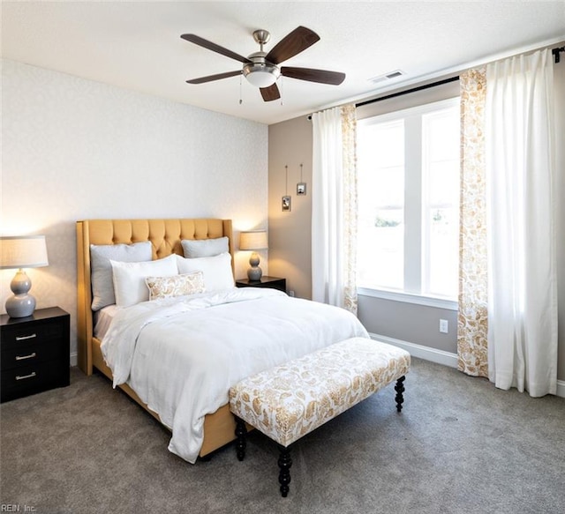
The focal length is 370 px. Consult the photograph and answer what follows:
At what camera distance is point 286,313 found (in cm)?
298

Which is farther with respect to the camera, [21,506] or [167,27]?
[167,27]

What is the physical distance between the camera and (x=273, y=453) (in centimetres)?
223

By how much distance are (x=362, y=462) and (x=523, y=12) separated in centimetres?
306

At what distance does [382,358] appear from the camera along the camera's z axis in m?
2.55

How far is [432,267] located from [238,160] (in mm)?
2782

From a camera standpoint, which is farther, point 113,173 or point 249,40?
point 113,173

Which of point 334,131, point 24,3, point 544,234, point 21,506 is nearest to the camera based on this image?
point 21,506

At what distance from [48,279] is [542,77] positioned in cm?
451

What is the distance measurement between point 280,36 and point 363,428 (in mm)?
2858

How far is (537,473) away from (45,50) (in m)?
4.47

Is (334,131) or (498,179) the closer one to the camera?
(498,179)

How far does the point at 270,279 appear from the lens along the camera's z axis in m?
4.89

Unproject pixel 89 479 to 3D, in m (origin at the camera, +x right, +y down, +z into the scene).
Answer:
(-1.05, 1.21, 2.02)

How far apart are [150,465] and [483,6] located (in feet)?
11.5

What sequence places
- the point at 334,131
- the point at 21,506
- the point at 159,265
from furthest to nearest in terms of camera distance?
the point at 334,131 → the point at 159,265 → the point at 21,506

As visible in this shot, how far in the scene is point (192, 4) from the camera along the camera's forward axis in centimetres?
235

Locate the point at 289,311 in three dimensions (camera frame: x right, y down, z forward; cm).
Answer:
(5, 45, 303)

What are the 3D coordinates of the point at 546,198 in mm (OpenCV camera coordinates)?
(2037, -450, 2863)

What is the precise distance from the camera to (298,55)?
3.07 meters

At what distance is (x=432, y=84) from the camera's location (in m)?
3.51

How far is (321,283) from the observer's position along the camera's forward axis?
4.49 m

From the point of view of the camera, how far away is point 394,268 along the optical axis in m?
4.08
